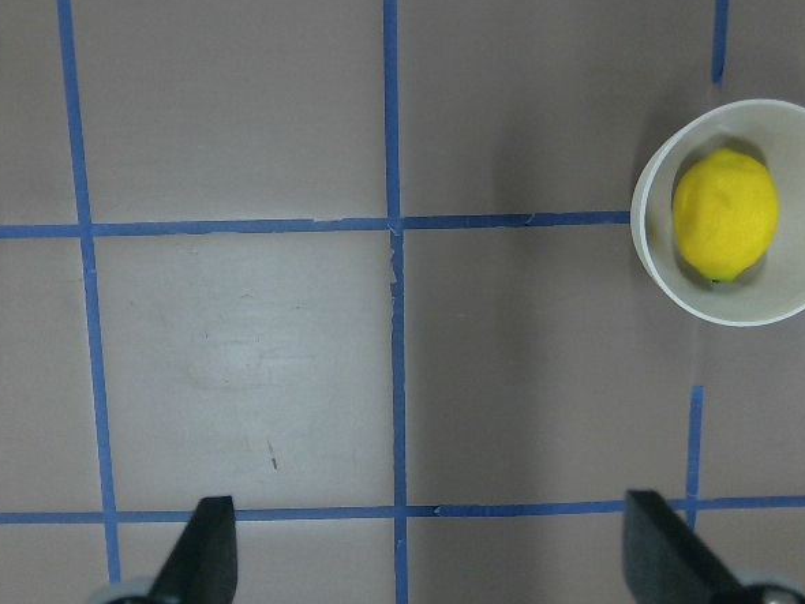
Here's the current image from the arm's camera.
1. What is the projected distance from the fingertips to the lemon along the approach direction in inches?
11.2 inches or so.
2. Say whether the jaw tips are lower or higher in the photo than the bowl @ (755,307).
The jaw tips are lower in the photo.
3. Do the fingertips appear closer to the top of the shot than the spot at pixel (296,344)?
No.
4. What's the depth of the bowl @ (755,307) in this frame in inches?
Somewhere near 17.7 inches.
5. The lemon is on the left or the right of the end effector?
Going by the photo, right.
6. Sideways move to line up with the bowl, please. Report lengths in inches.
For the bowl: 10.0 inches right.
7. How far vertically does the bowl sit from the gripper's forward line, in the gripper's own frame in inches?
0.2 inches up in the wrist view.
